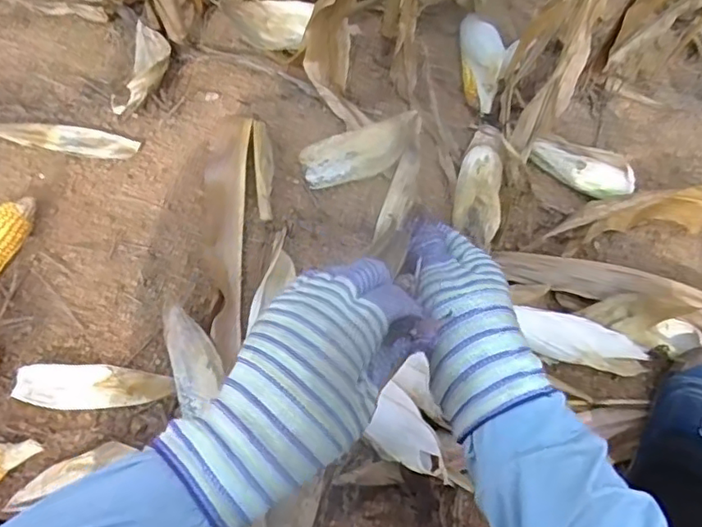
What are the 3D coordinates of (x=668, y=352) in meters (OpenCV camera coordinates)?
(0.383, 0.107, 0.735)

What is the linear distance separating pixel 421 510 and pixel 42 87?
0.746m

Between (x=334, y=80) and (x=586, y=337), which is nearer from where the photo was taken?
(x=586, y=337)

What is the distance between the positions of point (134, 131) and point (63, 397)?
0.356 meters

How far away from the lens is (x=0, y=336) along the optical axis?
71.9cm

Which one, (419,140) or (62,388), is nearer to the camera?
(62,388)

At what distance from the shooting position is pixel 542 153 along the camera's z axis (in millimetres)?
818

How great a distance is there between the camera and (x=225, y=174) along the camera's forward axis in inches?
29.50

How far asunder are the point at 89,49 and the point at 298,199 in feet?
1.362

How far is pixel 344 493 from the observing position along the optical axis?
67.8cm

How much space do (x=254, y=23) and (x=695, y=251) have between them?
69.8 centimetres

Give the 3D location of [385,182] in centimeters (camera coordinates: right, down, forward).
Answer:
(4.4, -10.6, 78.9)

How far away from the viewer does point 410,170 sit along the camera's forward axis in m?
0.789

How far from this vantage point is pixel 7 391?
2.291 ft

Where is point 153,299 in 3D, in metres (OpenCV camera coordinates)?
(-0.249, 0.045, 0.748)

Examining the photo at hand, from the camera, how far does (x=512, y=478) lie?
0.291 meters

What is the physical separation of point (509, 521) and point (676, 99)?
2.536 feet

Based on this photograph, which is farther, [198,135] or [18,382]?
[198,135]

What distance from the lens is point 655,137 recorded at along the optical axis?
33.71 inches

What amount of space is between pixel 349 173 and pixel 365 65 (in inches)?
8.15

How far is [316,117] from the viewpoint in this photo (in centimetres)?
81.5
